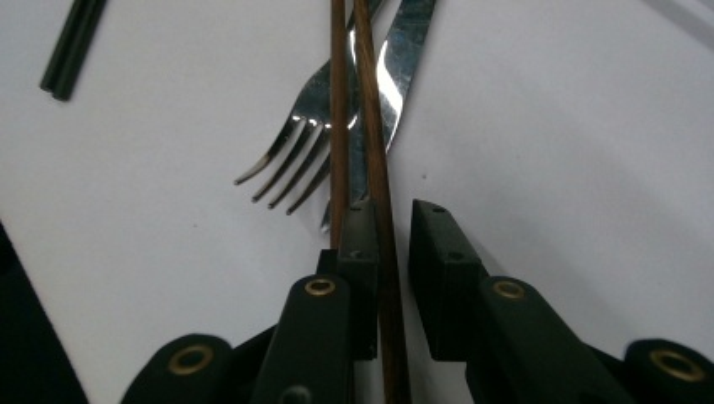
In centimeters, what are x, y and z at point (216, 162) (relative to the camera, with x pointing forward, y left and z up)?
(12.7, 4.9, 1.4)

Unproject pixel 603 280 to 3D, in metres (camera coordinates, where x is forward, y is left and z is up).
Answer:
(0.111, -0.076, -0.024)

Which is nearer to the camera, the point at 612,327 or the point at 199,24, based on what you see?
the point at 612,327

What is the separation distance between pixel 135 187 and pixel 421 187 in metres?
0.10

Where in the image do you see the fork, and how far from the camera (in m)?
[290, 165], 0.125 m

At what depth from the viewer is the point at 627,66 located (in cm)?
13.1

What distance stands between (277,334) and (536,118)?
0.373 ft

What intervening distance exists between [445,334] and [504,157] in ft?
0.23

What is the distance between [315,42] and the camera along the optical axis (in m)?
0.14

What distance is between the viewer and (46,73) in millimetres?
138

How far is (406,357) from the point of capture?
0.09m

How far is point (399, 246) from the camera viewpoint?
97mm

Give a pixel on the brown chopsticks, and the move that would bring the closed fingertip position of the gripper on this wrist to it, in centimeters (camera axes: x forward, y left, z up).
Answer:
(372, 127), offset (1.4, 0.3, 3.2)

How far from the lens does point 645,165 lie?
120 millimetres

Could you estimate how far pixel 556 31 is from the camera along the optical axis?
0.450 ft

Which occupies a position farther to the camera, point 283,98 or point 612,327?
point 283,98

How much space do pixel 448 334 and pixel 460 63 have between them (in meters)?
0.10

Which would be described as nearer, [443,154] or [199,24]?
[443,154]

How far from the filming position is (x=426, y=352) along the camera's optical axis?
92 mm
